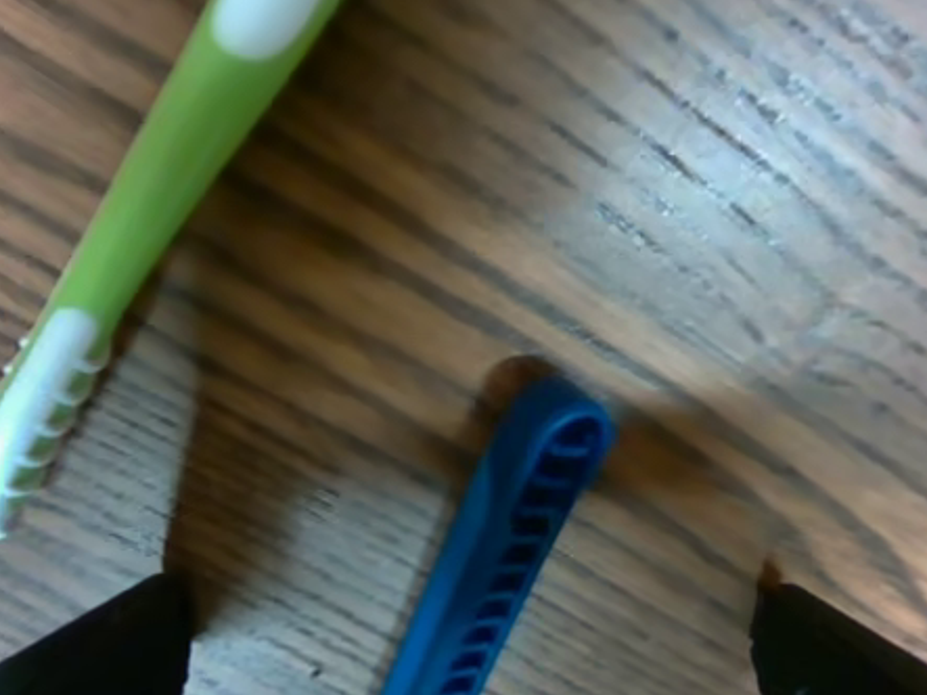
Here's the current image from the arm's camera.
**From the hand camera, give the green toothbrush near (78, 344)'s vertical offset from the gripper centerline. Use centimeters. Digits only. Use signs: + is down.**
-4.0

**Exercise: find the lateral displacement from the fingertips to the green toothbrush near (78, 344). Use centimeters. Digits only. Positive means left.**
+4.5

